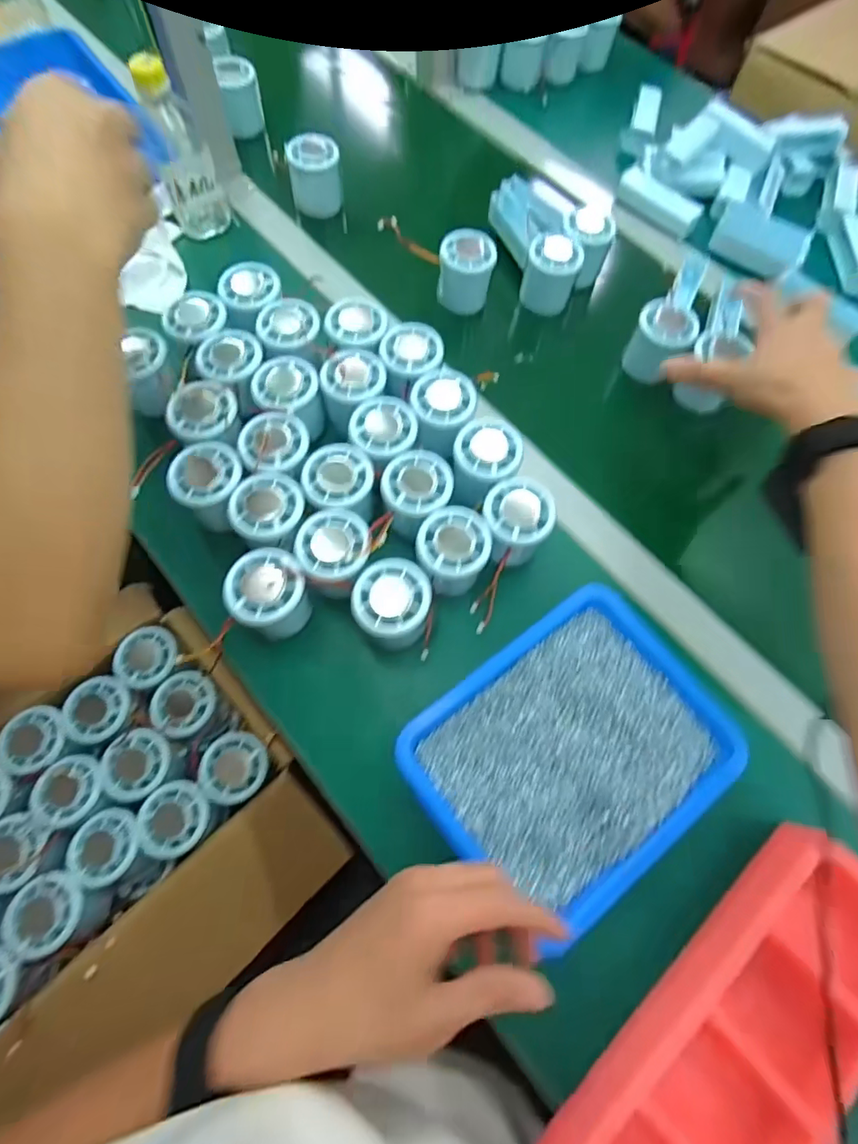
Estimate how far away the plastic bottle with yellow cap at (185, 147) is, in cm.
52.4
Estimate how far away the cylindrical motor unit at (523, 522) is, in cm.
43.5
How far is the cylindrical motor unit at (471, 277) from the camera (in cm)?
55.3
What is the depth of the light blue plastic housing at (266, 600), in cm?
39.8
